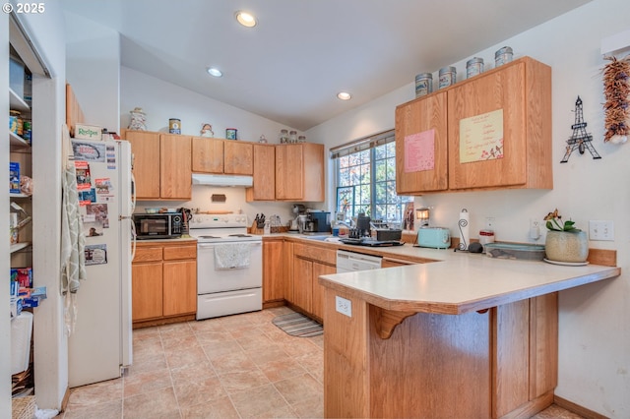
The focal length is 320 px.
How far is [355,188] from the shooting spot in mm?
4000

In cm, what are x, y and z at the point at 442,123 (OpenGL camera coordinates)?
(95, 64, -238)

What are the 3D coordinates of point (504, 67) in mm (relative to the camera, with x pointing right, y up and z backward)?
(1172, 880, -1968)

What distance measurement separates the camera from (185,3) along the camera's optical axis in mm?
2496

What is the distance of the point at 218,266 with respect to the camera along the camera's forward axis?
364 cm

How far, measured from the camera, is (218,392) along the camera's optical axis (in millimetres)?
2172

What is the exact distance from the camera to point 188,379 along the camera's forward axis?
2.36 meters

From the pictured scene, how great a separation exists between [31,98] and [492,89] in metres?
2.87

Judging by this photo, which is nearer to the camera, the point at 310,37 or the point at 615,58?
the point at 615,58

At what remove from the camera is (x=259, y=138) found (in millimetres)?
4594

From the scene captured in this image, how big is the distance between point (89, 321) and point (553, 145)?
3.40 meters

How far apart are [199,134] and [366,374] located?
3804 mm

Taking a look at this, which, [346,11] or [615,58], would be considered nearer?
[615,58]

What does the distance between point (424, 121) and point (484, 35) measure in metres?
0.70

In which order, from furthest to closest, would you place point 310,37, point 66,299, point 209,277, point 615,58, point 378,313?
point 209,277 → point 310,37 → point 66,299 → point 615,58 → point 378,313

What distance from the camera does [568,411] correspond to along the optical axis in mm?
1940

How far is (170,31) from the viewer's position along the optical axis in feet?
9.59

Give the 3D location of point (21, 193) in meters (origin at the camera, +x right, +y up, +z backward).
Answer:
(-1.66, 0.09, -1.79)

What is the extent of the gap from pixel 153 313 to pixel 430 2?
146 inches

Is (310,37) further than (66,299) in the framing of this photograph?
Yes

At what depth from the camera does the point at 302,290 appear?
12.1 ft

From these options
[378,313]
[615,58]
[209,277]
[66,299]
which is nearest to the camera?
[378,313]

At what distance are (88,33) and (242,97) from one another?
1659mm
